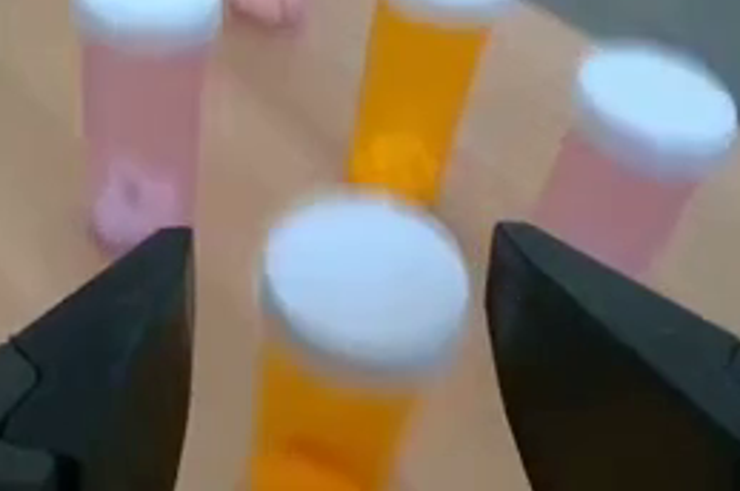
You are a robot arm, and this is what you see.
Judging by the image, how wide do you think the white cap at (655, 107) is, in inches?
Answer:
approximately 1 in
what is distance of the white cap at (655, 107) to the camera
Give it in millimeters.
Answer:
approximately 150 mm
